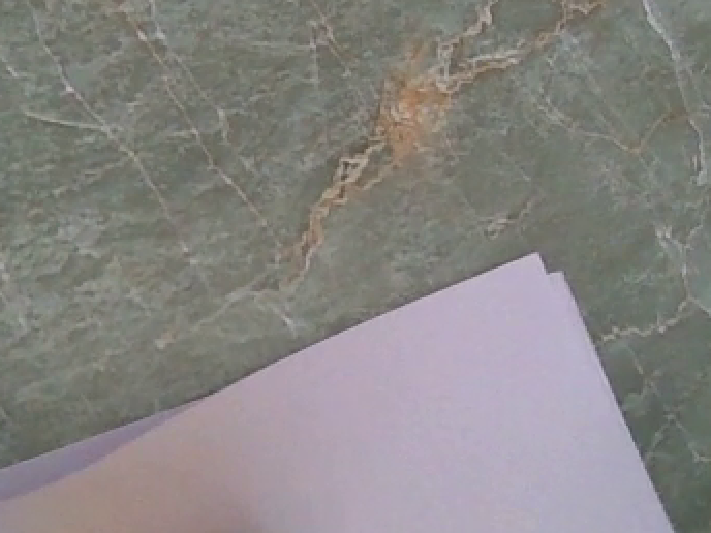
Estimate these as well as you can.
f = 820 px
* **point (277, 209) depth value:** 10.7 centimetres
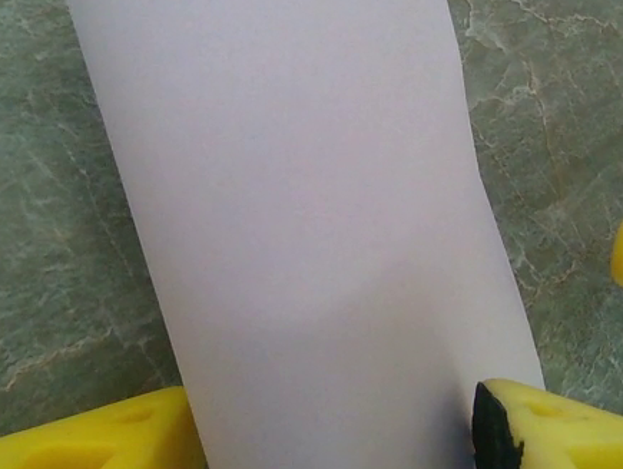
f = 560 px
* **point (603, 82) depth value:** 16.9 centimetres
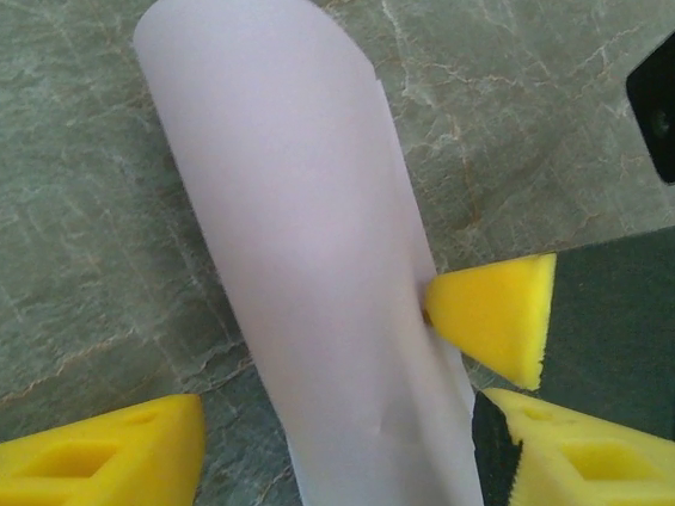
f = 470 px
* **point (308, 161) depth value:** 9.6 centimetres
